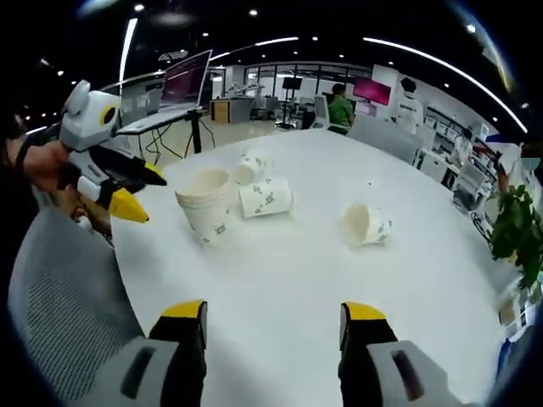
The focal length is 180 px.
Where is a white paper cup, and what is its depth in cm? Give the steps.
Position in the image: (268, 197)
Endpoints: (240, 200), (292, 192)
Apparent size = sqrt((292 - 240)**2 + (200 - 192)**2) = 53 px
Physical size ~ 8.5 cm
Distance from the camera = focal length * physical size / apparent size = 180 * 8.5 / 53 = 28.9 cm
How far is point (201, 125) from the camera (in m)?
4.101
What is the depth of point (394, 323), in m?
0.169
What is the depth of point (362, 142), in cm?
90.2
